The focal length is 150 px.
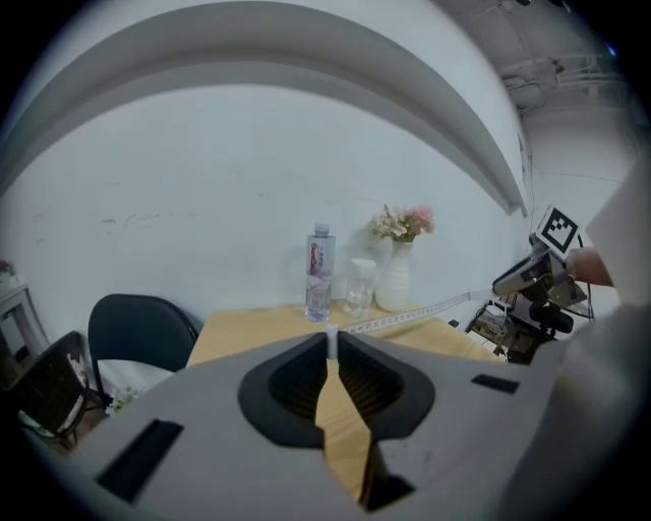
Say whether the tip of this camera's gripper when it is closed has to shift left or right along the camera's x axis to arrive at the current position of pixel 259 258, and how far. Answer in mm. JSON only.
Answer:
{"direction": "left", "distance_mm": 173}

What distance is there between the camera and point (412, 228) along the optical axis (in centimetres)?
33.7

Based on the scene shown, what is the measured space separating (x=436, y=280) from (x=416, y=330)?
43.7 cm

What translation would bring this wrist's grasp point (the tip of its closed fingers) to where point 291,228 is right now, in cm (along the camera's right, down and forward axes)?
(-9.7, -12.8, 25.6)

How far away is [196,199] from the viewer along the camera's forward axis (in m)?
0.273

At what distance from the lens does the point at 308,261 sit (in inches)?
12.65

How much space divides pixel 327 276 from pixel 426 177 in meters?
0.529

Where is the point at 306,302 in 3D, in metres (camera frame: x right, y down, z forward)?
(-0.050, 0.105, 0.355)

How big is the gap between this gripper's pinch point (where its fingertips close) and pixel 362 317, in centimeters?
30.1

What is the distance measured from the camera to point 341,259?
1.423ft

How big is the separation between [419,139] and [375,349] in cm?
68.0

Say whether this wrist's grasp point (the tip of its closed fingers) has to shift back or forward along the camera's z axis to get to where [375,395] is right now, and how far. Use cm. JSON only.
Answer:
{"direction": "back", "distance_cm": 4.6}

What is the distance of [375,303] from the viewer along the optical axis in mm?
446

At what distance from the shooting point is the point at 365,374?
7.3cm

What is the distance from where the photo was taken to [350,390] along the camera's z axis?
8.8cm

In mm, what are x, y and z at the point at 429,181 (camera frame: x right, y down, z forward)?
(391, -296, 488)

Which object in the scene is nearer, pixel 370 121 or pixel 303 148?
pixel 303 148

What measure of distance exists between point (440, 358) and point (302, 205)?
1.222 ft

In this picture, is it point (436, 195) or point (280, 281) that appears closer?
point (280, 281)

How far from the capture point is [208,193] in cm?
28.0

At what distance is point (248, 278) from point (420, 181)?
2.089 feet

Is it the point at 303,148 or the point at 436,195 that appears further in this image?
the point at 436,195

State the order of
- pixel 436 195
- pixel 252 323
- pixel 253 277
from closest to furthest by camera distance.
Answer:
pixel 252 323 < pixel 253 277 < pixel 436 195

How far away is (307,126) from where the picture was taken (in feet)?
1.032

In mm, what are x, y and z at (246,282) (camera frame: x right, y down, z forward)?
(-203, 60, 356)

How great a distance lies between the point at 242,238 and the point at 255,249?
0.041 metres

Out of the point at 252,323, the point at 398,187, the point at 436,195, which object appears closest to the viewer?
the point at 252,323
